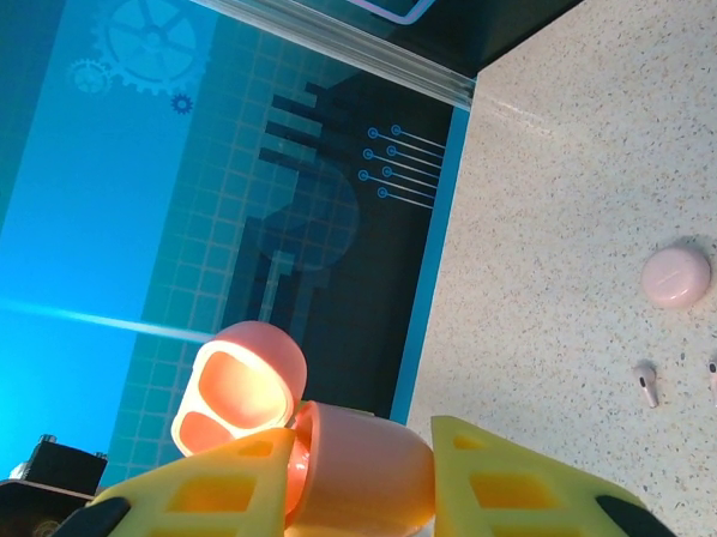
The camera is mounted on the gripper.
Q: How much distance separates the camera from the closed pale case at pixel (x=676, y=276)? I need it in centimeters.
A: 35.7 centimeters
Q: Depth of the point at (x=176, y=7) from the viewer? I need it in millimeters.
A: 676 millimeters
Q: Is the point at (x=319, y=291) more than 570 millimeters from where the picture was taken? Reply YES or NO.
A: YES
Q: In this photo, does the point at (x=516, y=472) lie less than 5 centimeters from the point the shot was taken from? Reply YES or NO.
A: NO
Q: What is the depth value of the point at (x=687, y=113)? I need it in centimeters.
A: 40.3 centimeters
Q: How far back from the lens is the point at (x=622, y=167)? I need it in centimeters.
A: 45.3 centimeters
